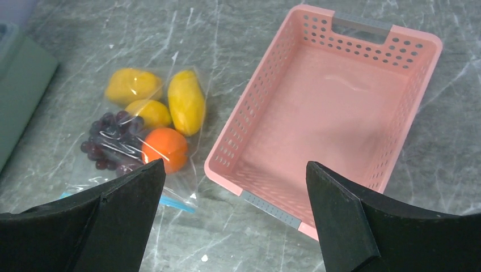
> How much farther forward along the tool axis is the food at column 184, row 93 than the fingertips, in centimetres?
24.1 centimetres
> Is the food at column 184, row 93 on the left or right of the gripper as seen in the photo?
Left
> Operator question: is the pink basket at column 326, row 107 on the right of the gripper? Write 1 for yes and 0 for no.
1
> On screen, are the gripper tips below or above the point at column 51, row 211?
Above
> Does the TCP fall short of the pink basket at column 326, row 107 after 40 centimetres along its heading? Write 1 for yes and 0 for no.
0
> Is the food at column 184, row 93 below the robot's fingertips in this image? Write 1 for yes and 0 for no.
0
